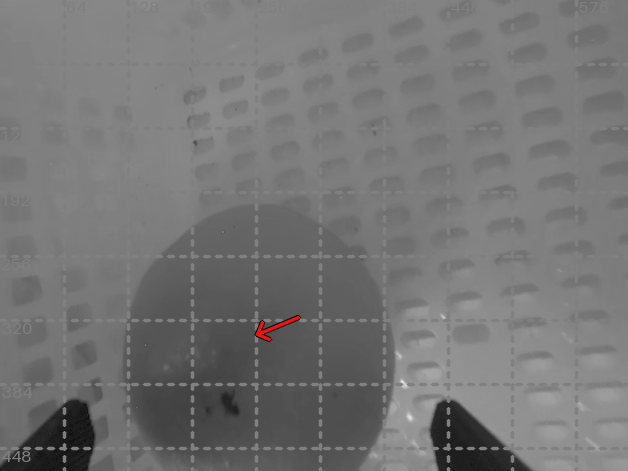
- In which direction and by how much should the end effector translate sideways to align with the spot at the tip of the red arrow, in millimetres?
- left 1mm
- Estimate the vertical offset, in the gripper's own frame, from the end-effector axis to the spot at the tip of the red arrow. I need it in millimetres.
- up 20mm
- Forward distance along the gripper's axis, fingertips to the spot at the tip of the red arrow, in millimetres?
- 7mm
